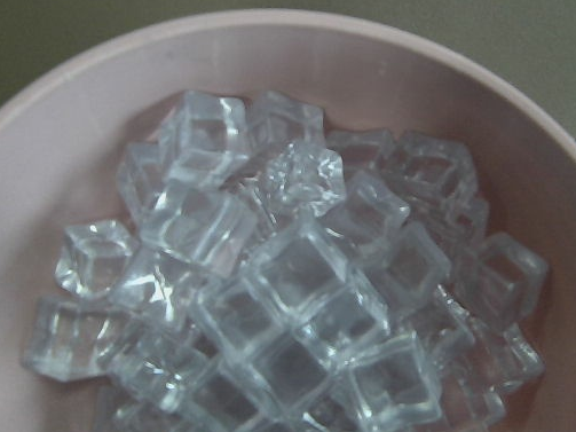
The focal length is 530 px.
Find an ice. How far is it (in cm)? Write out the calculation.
Position in the image: (96, 253)
Opposite edges: (71, 291), (110, 220)
Size in the image = √((110 − 71)² + (291 − 220)²) = 81 px
Actual size ≈ 2.6 cm
Depth = focal length × actual size / size in the image = 530 × 2.6 / 81 = 17.0 cm
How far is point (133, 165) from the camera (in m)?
0.170
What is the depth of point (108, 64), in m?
0.127
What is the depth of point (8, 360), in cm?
16.9
